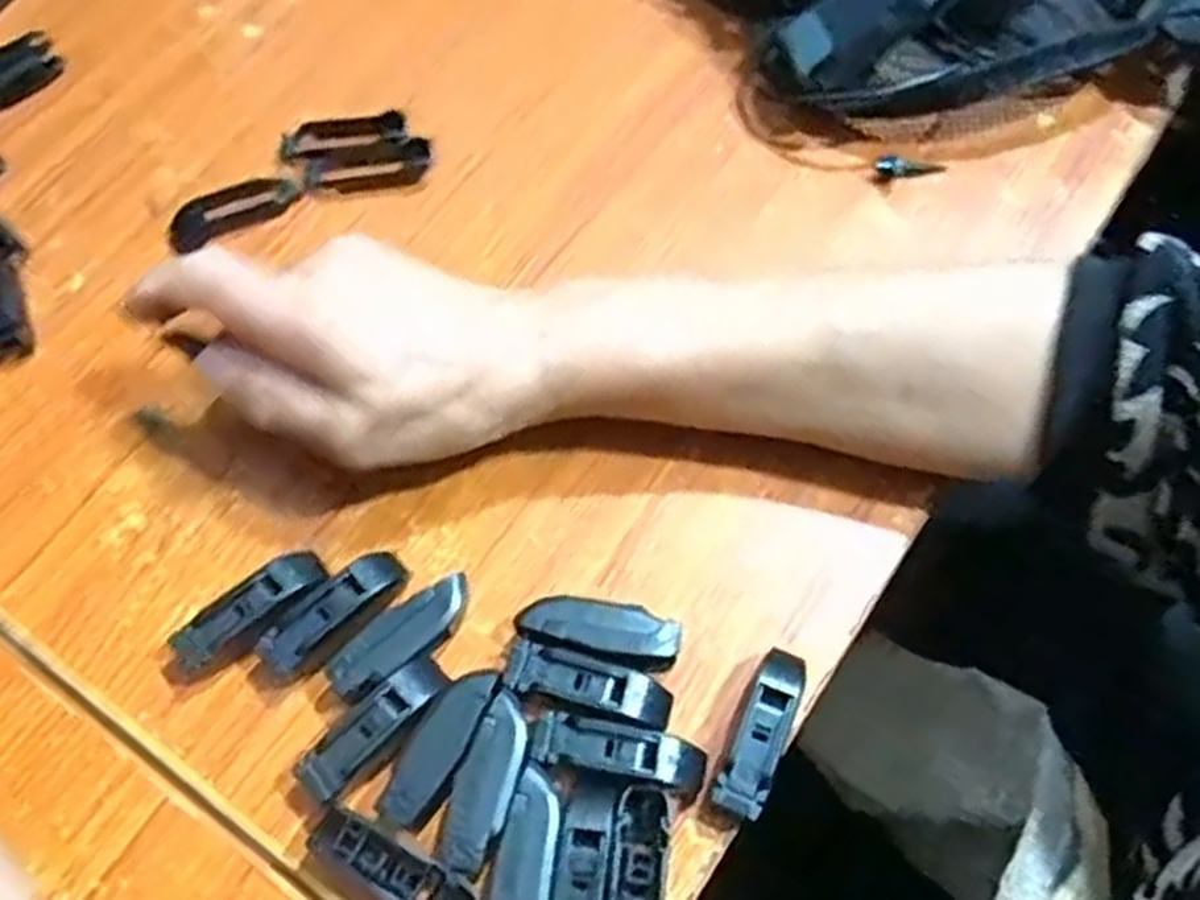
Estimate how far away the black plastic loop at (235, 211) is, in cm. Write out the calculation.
Edges: (168, 238), (302, 184)
True span ≈ 6.2 cm
Span in the image = sqrt((302 - 168)^2 + (238 - 184)^2) = 144 px
Focal length ≈ 1010 px
Distance = focal length * true span / span in the image = 1010 * 6.2 / 144 = 43.5 cm
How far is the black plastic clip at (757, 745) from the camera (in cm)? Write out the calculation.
Edges: (791, 653), (730, 816)
True span ≈ 5.6 cm
Span in the image = sqrt((791 - 730)^2 + (816 - 653)^2) = 174 px
Distance = focal length * true span / span in the image = 1010 * 5.6 / 174 = 32.5 cm
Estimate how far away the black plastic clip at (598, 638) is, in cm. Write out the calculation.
Edges: (517, 613), (678, 655)
True span ≈ 5.6 cm
Span in the image = sqrt((678 - 517)^2 + (655 - 613)^2) = 166 px
Distance = focal length * true span / span in the image = 1010 * 5.6 / 166 = 34.1 cm
